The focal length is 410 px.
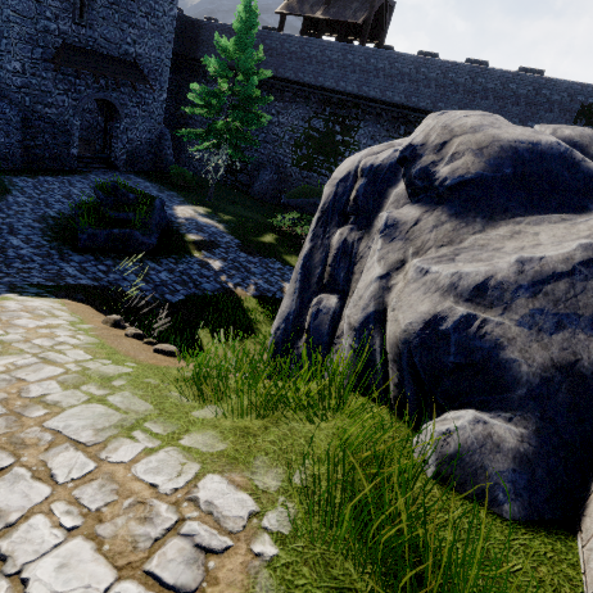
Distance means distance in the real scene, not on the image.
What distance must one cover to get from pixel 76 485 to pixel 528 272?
10.5ft

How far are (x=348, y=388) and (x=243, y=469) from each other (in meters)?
1.03

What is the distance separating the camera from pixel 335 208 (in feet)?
19.8

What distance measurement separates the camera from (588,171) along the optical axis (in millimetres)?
4225

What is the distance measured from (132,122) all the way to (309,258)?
79.0 ft

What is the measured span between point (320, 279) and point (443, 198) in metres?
2.25

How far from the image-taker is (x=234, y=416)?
118 inches

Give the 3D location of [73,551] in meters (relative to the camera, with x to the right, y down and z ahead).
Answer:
(-0.98, 1.11, 1.82)

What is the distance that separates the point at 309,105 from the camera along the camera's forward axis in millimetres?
26074

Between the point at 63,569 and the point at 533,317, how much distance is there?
3.00m

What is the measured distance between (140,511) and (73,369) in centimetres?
208

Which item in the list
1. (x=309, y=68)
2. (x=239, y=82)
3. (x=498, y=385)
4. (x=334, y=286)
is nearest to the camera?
(x=498, y=385)

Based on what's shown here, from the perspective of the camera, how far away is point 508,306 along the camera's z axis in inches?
116

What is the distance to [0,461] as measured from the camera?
2.23 meters

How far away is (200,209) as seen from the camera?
2114 centimetres

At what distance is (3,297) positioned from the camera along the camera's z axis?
689 centimetres

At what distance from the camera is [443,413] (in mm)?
2879

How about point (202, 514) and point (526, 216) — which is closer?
point (202, 514)

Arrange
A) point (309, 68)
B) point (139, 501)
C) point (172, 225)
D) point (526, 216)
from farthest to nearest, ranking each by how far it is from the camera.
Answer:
point (309, 68)
point (172, 225)
point (526, 216)
point (139, 501)

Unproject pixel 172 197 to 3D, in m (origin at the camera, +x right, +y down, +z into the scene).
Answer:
(-6.84, -5.53, 22.00)

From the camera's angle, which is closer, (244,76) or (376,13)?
(244,76)

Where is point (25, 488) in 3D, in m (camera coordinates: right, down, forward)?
(-1.39, 0.97, 2.09)

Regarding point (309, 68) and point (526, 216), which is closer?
point (526, 216)
